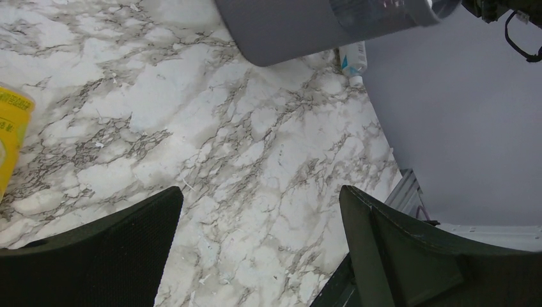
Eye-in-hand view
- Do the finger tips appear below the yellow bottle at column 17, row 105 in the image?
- yes
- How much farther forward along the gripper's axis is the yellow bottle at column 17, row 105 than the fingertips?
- 11.3 centimetres
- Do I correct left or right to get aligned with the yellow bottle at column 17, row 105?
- left
